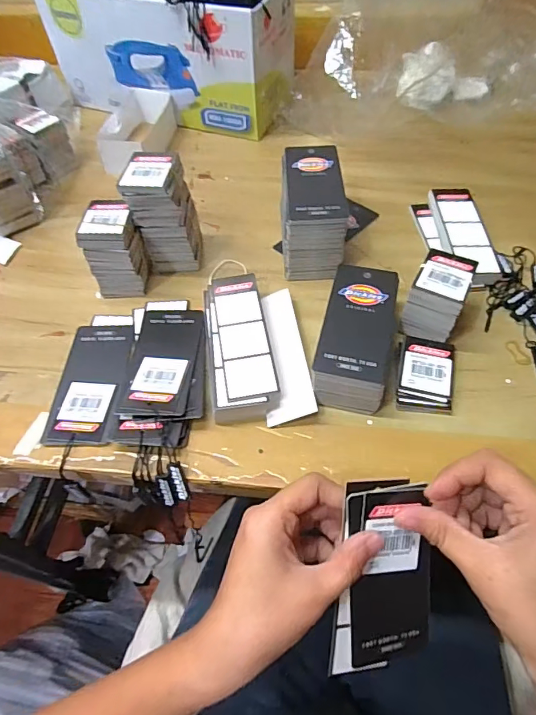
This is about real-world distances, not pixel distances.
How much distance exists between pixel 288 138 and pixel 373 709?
1.931ft

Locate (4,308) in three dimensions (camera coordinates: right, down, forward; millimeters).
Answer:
(-235, -43, 404)

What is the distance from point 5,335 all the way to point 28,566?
1.909 ft

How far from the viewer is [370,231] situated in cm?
44.7

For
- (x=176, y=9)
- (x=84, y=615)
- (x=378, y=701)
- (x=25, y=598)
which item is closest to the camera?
(x=378, y=701)

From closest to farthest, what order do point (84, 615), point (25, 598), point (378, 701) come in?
point (378, 701) → point (84, 615) → point (25, 598)

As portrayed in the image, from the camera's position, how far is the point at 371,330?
1.083ft

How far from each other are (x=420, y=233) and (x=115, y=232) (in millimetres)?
282

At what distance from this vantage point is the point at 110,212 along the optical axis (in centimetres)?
37.9

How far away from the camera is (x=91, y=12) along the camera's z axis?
495 millimetres

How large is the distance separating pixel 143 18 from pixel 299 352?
1.348 feet

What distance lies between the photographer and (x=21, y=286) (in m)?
0.419

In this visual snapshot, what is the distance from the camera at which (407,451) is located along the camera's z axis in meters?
0.317

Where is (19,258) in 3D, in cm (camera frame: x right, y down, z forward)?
(-24.3, -9.7, 44.2)

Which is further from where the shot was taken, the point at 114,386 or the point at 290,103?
the point at 290,103

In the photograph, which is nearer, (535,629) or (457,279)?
(535,629)

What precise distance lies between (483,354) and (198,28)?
1.417ft

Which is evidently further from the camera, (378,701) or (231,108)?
(231,108)

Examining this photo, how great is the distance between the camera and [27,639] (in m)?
0.855

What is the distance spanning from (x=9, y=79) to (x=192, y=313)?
0.381m

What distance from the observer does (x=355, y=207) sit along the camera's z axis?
463 millimetres

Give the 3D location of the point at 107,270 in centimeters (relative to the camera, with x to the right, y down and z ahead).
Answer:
(-13.9, -7.5, 39.0)

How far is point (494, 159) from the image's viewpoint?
1.636 ft
